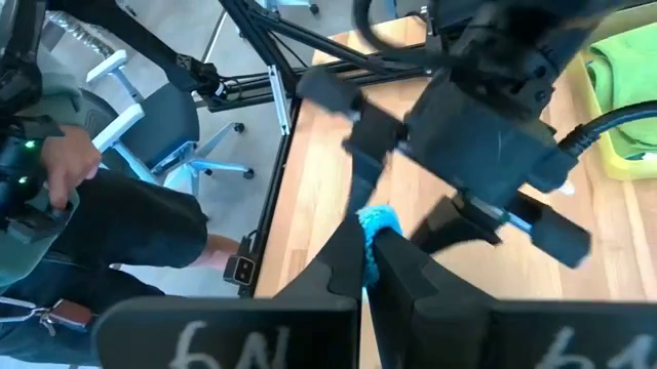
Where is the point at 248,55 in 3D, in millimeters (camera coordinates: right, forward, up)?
(-555, 2389, 909)

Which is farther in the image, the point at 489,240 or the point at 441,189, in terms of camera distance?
the point at 441,189

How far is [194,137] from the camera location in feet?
5.203

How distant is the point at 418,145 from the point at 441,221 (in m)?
0.052

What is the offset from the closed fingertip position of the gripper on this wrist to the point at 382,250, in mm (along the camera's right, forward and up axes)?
(3, -25, 1)

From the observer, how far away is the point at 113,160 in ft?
4.689

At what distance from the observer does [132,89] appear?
1.813 meters

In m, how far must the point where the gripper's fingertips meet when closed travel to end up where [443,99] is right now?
0.102

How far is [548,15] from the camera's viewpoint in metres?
0.155

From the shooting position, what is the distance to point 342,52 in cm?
65.7

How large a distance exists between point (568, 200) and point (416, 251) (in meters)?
0.497

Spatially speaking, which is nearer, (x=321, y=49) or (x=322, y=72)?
(x=322, y=72)

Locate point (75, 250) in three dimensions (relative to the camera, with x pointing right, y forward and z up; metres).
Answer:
(-0.522, 0.687, -0.142)

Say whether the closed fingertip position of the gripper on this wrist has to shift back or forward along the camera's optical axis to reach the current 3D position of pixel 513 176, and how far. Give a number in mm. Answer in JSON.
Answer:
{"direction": "forward", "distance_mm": 57}

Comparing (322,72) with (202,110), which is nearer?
(322,72)

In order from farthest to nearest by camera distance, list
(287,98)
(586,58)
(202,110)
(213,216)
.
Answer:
(202,110) > (213,216) > (287,98) > (586,58)

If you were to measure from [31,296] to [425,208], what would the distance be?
2.530 ft

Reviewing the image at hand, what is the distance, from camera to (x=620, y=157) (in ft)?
1.364

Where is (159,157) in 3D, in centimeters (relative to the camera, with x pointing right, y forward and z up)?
(-78.3, 156.3, 11.8)

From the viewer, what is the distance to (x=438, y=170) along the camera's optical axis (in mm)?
183

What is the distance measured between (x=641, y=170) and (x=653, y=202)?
0.045 m

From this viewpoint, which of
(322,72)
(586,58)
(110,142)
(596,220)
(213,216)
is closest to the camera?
(322,72)

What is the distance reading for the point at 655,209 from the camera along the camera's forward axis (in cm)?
41.9

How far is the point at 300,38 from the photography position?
2.102 ft

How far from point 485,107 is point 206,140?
2.310 metres

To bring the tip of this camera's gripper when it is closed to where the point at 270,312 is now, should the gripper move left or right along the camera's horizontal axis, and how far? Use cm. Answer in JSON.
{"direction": "left", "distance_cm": 1.6}

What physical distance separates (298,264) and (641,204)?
0.502m
